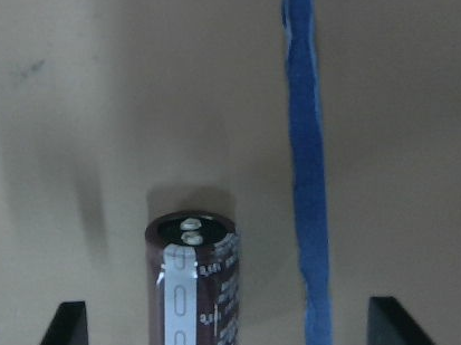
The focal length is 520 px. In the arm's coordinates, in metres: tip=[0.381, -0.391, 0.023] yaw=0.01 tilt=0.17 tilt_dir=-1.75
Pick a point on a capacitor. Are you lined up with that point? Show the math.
Capacitor: pixel (192, 246)
Where the gripper would land: (223, 316)
Offset right in the picture ≈ -0.009 m
Offset up in the picture ≈ 0.023 m
Picture right, in the arm's axes = (cos(yaw), sin(yaw)) = (cos(0.01), sin(0.01)) = (1.000, 0.010)
Picture up, in the arm's axes = (-sin(yaw), cos(yaw)) = (-0.010, 1.000)
Move = offset right × picture right + offset up × picture up = -0.009 × (1.000, 0.010) + 0.023 × (-0.010, 1.000) = (-0.009, 0.023) m
Goal = tip + move = (0.381, -0.391) + (-0.009, 0.023) = (0.372, -0.368) m
Length of the move = √((-0.009)² + 0.023²) = 0.025 m
Lined up (within 0.02 m)? 0.025 ≥ 0.02, so no
